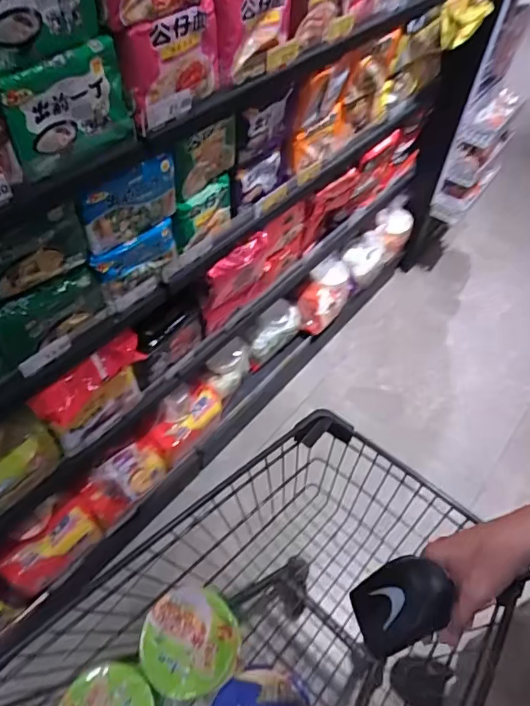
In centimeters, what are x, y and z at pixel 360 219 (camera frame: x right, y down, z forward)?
(30.8, -43.3, 160.4)

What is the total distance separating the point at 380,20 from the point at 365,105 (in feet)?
0.67

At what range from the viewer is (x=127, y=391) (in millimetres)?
1060

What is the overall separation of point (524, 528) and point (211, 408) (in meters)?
0.96

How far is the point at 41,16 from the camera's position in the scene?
545 millimetres

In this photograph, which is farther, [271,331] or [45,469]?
[271,331]

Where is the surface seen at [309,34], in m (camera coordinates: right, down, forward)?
(0.081, -0.590, 0.909)

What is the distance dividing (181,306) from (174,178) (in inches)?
13.00

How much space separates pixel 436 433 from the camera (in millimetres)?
1625

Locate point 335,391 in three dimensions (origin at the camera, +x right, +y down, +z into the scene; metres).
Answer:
(0.242, 0.133, 1.719)

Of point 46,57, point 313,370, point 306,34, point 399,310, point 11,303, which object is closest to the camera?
point 46,57

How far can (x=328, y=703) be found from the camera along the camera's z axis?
0.83 metres

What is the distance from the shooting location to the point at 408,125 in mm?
1460

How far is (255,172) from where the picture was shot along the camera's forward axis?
1033 millimetres

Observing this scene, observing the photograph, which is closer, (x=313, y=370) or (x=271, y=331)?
(x=271, y=331)

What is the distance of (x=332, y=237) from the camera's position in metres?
1.52

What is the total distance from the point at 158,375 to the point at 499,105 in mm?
1462

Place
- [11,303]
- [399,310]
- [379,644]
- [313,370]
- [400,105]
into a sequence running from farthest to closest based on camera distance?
[399,310] → [313,370] → [400,105] → [11,303] → [379,644]

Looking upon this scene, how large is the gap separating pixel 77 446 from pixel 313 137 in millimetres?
853

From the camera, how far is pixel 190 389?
4.376 feet

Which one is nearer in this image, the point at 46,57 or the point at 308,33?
the point at 46,57

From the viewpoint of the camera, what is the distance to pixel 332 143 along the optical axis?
1187mm

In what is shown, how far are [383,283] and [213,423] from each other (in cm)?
102.6
